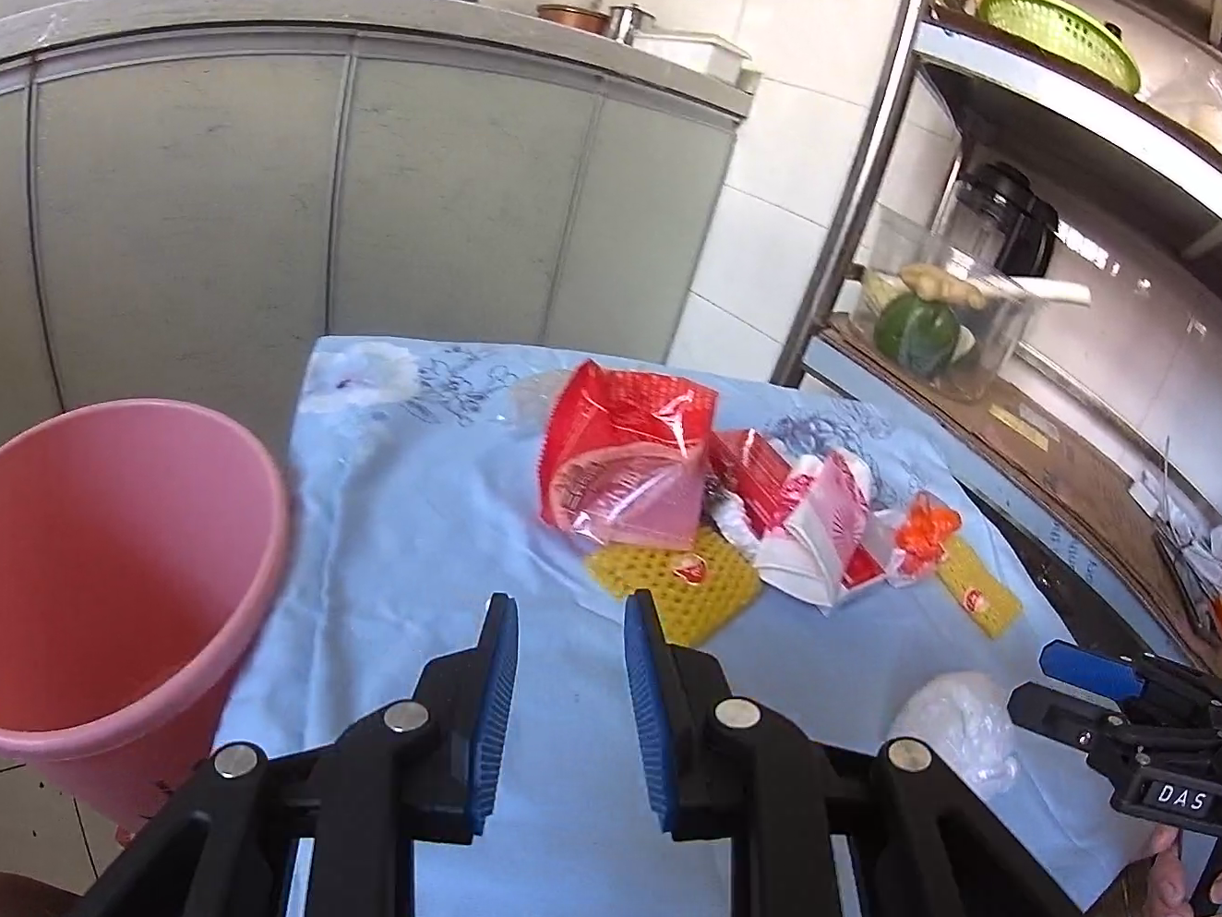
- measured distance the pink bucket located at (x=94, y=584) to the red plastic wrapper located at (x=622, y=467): 349 mm
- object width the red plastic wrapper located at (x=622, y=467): 77 mm
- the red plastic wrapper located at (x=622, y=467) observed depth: 255 mm
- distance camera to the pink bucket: 272 mm
